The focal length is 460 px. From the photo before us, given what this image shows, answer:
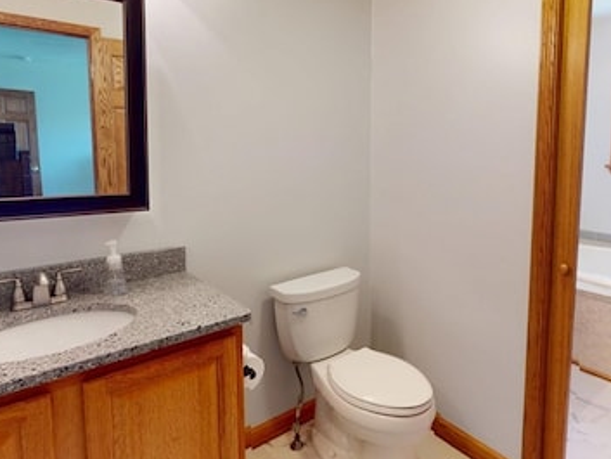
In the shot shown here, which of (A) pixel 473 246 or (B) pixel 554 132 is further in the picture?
(A) pixel 473 246

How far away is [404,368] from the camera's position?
6.14 feet

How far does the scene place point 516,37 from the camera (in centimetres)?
157

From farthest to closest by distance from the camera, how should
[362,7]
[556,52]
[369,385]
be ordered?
[362,7] > [369,385] > [556,52]

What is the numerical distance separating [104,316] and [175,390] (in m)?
0.39

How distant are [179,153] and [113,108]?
27 cm

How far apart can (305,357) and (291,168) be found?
0.81 meters

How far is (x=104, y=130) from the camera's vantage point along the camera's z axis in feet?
5.19

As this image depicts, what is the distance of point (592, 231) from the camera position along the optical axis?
3441 millimetres

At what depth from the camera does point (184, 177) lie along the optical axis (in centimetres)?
179

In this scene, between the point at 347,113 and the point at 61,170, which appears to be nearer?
the point at 61,170

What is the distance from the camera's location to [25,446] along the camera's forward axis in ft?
3.80

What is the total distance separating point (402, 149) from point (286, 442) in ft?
4.72

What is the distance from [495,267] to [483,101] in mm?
669

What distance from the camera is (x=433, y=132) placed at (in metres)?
1.94

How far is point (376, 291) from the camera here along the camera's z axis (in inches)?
94.5

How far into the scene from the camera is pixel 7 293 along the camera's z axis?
1532mm

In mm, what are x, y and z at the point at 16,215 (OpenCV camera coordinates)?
(-839, -54, 1483)

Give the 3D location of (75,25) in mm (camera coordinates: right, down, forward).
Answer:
(-712, -653, 1491)

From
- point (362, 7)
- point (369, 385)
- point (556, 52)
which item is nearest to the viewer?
point (556, 52)

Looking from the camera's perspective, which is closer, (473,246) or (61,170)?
(61,170)

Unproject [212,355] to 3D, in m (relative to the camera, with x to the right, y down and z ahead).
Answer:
(-0.25, 0.35, 1.39)

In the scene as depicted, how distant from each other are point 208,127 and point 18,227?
69 centimetres
